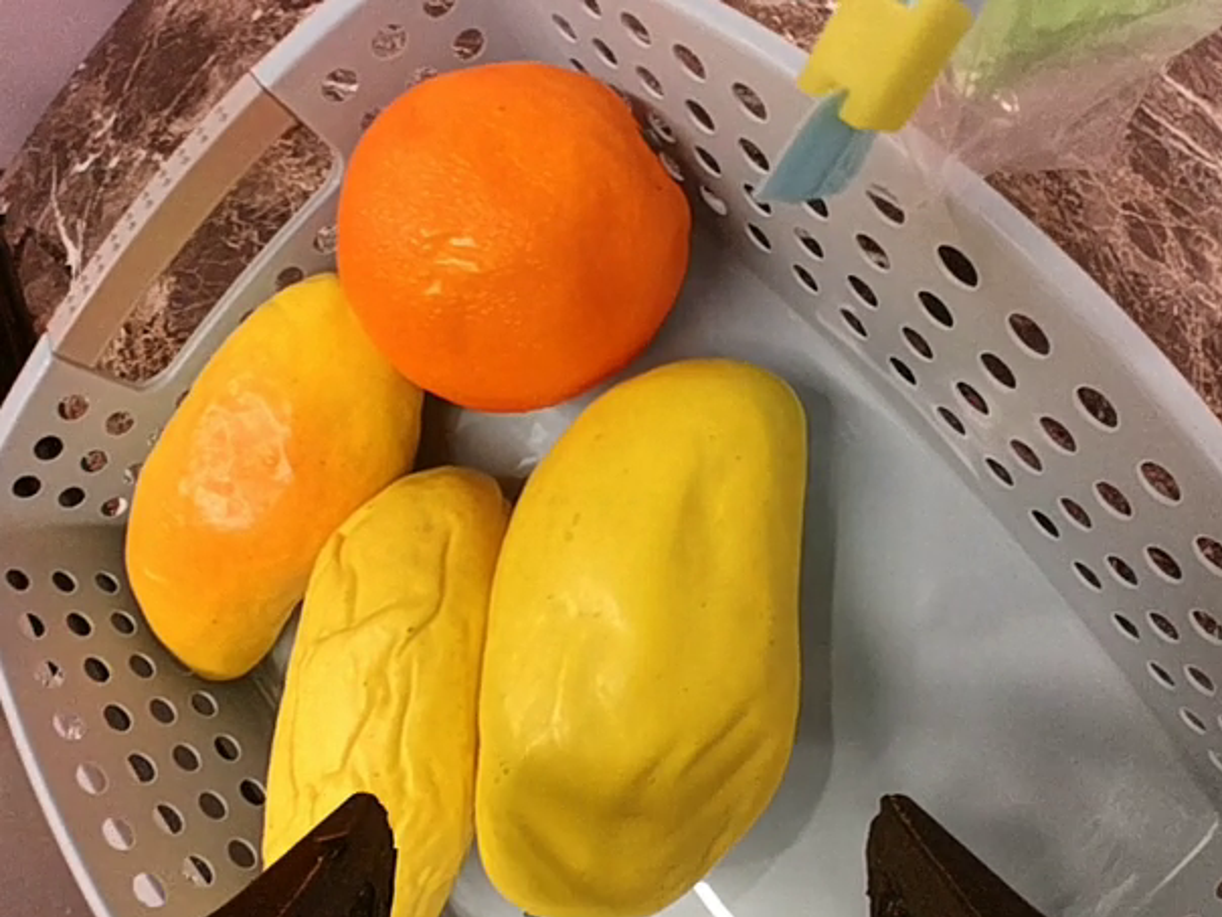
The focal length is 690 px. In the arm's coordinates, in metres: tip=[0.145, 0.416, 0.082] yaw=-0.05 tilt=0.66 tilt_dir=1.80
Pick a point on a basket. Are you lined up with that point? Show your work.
Basket: at (1049, 555)
Spot straight below the gripper: (652, 809)
Offset right in the picture ≈ 0.084 m
Offset up in the picture ≈ 0.043 m
Picture right, in the arm's axes = (cos(yaw), sin(yaw)) = (cos(-0.05), sin(-0.05)) = (0.999, -0.050)
Picture up, in the arm's axes = (-sin(yaw), cos(yaw)) = (0.050, 0.999)
Move = offset right × picture right + offset up × picture up = 0.084 × (0.999, -0.050) + 0.043 × (0.050, 0.999) = (0.086, 0.039) m
Target = tip + move = (0.145, 0.416) + (0.086, 0.039) = (0.231, 0.455) m
Length of the move = √(0.086² + 0.039²) = 0.094 m
Lined up (within 0.02 m)? 0.094 ≥ 0.02, so no
